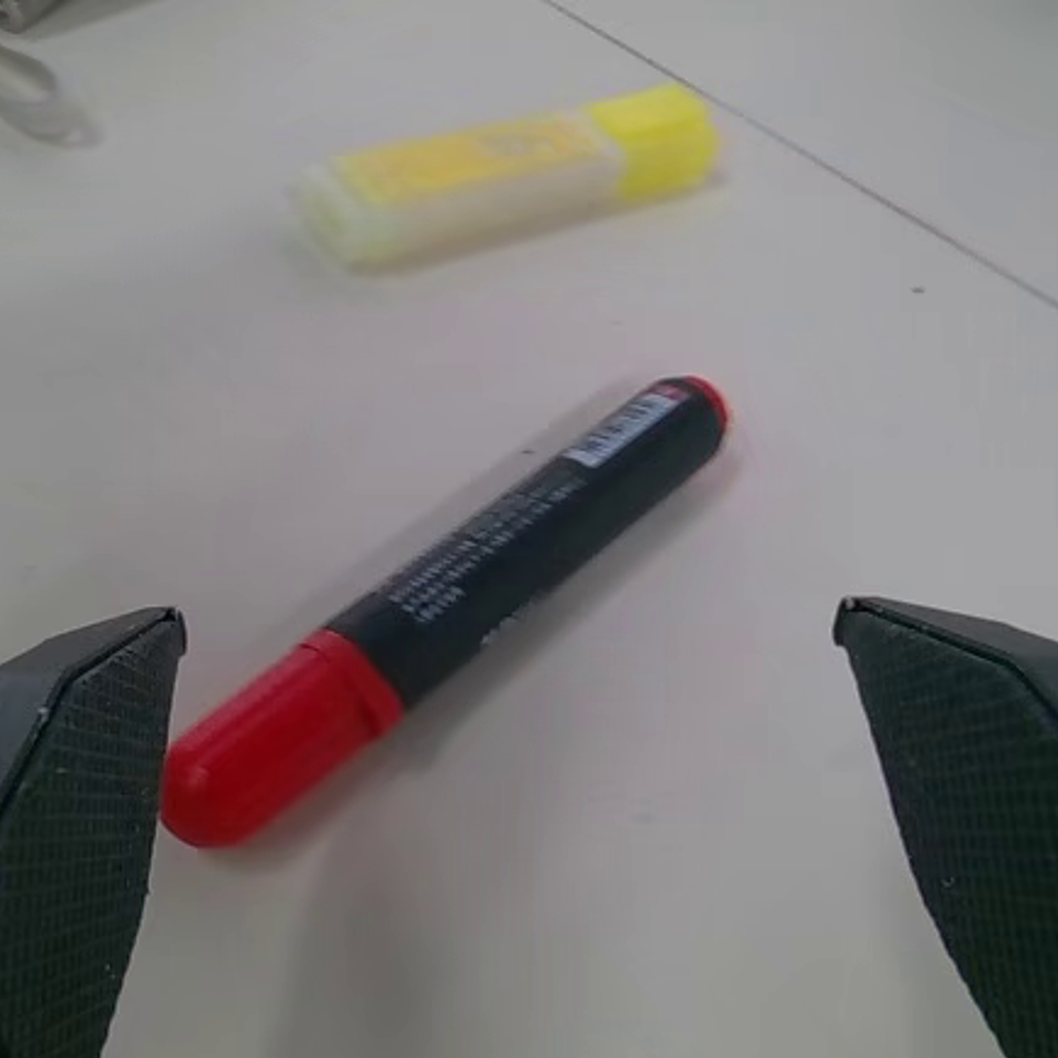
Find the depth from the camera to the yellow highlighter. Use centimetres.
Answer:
That's 21 cm.
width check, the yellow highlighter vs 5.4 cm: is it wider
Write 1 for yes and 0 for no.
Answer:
0
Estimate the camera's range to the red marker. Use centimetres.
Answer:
Somewhere near 14 cm.
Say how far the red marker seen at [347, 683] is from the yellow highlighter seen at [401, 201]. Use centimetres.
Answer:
Estimated: 13 cm.
